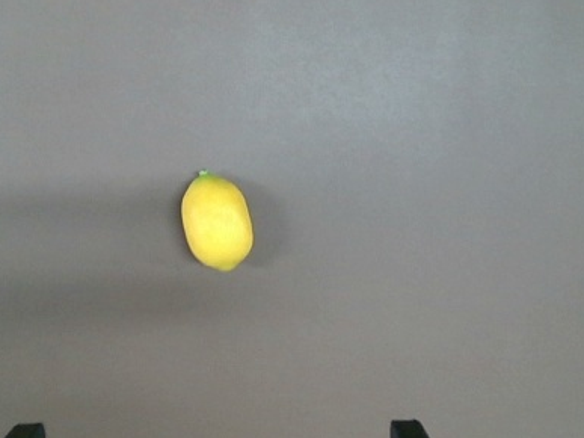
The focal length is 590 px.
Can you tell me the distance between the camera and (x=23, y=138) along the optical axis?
53.2cm

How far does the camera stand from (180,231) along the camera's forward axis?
21.87 inches

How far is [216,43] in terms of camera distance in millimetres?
530

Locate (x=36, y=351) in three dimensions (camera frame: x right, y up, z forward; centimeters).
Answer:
(-25.3, -13.1, 56.5)

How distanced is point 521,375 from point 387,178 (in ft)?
0.799

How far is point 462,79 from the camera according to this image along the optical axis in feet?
1.804

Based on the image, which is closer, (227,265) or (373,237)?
(227,265)

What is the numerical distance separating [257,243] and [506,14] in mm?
313

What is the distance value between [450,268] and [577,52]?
232 millimetres

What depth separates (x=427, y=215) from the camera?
0.568 m

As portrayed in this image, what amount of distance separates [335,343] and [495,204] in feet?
0.672

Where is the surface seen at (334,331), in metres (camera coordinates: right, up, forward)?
(0.041, -0.111, 0.580)

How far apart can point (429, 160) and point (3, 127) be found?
0.401 metres

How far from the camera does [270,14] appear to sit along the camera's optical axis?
1.738 ft

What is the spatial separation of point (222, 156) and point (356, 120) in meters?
0.130

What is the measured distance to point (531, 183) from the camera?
56.9 cm

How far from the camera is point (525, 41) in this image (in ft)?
1.798

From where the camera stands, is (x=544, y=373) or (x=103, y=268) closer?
(x=103, y=268)

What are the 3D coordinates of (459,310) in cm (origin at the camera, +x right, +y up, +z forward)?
(16.4, -9.0, 58.4)

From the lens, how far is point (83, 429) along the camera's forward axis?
580 millimetres
